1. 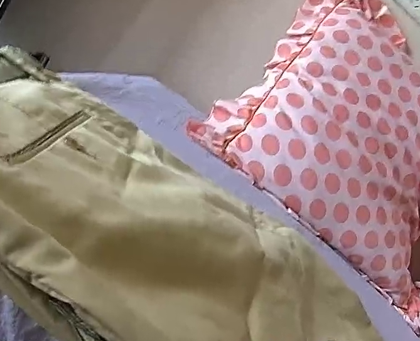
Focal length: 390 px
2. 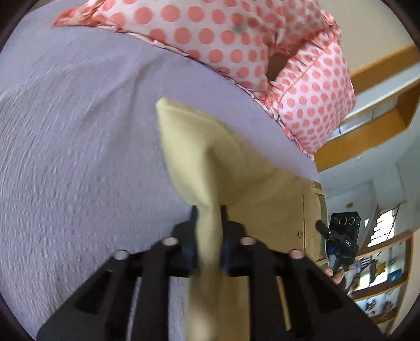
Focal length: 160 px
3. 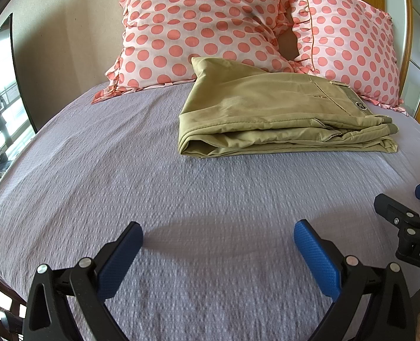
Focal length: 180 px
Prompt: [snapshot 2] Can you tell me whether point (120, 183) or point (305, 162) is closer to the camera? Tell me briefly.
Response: Point (120, 183) is nearer.

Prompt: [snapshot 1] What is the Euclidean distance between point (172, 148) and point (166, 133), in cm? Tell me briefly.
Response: About 3.8 centimeters, straight-line.

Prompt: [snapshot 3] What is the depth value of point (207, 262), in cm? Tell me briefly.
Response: Looks like 9.9 centimeters.

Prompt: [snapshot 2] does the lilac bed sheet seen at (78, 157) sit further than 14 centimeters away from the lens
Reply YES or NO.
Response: NO.

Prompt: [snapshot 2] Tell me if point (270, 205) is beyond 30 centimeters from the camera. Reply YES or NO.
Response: NO.

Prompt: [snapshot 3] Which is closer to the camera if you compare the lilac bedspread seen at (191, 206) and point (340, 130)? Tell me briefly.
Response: the lilac bedspread seen at (191, 206)

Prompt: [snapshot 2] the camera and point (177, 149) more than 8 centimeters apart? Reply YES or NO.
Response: YES.

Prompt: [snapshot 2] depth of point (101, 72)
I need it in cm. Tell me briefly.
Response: 10.5 centimeters.

